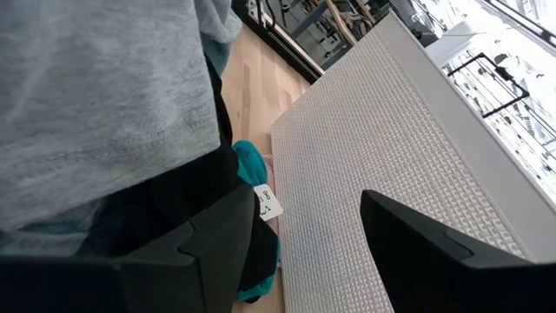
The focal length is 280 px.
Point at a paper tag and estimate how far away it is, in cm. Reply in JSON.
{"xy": [271, 208], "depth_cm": 27.0}
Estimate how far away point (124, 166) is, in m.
0.09
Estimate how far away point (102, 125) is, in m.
0.09
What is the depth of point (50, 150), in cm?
7.9
